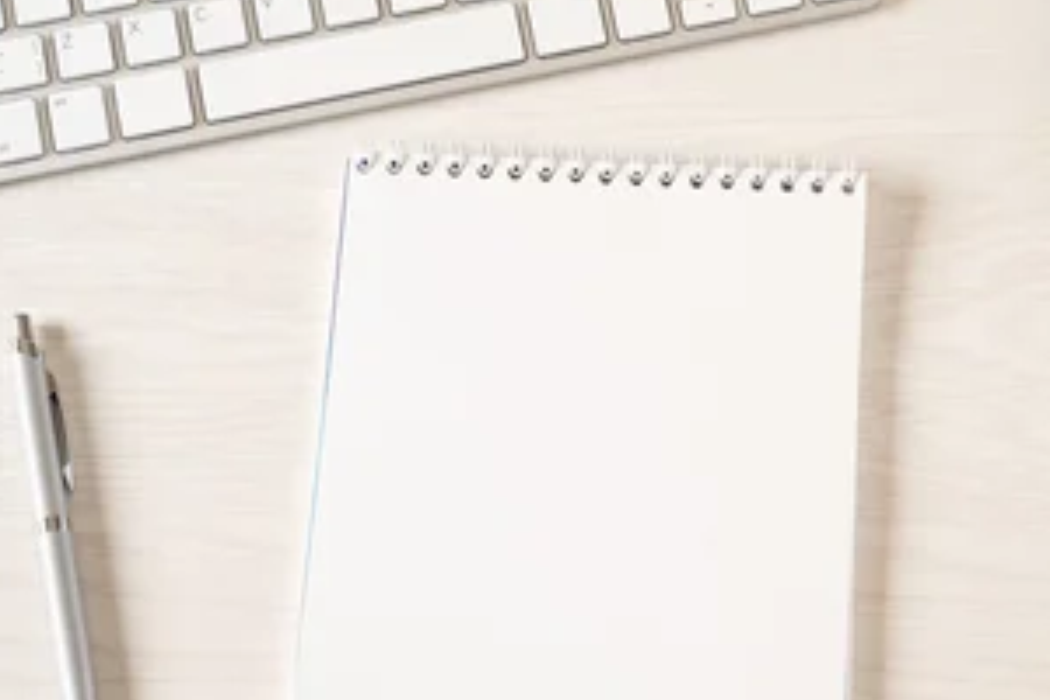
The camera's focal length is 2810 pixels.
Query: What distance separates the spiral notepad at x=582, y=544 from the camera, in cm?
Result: Approximately 77.2 cm
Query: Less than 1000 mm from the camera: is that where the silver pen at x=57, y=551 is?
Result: Yes
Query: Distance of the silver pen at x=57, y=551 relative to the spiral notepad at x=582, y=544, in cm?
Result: Approximately 14.4 cm
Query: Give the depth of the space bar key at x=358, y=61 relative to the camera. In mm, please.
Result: Approximately 823 mm
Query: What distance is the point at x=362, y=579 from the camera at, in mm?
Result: Approximately 769 mm
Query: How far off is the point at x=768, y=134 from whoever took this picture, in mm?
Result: Approximately 828 mm
